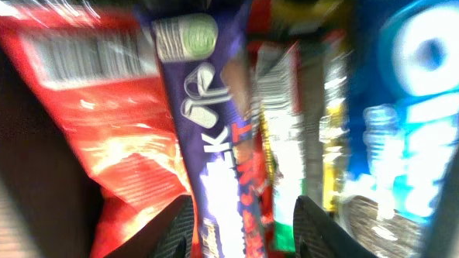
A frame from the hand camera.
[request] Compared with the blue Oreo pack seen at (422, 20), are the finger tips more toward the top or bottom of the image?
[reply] bottom
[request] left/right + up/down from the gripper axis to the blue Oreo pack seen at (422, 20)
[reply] right 6.2 cm / up 6.5 cm
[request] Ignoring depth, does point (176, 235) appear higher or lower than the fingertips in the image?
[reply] lower
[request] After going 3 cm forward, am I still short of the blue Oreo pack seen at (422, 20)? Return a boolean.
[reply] false
